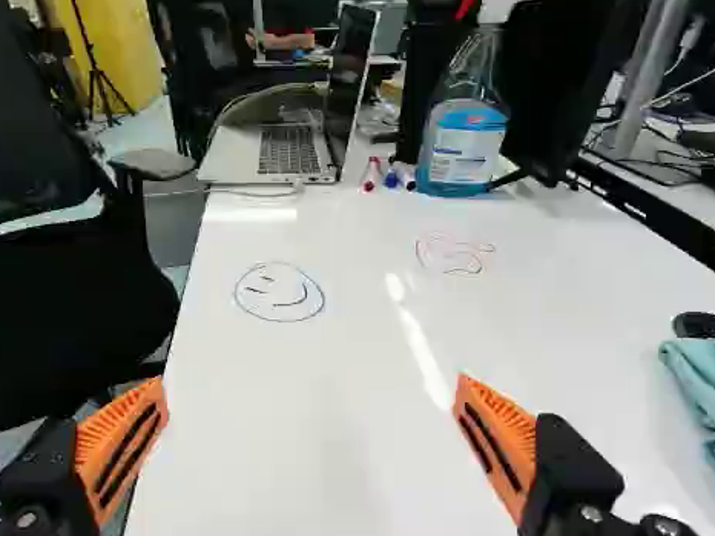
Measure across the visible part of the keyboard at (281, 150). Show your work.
Actual size ≈ 10.1 cm
Endpoints: (260, 150), (315, 150)
Size in the image = 315 − 260 = 55 px
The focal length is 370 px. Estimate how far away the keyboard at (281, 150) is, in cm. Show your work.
Depth = focal length × actual size / size in the image = 370 × 10.1 / 55 = 67.9 cm
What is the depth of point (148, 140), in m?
3.190
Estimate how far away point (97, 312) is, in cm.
62.5
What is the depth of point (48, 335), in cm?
58.5
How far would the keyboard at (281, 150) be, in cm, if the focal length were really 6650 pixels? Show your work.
Depth = focal length × actual size / size in the image = 6650 × 10.1 / 55 = 1221.2 cm
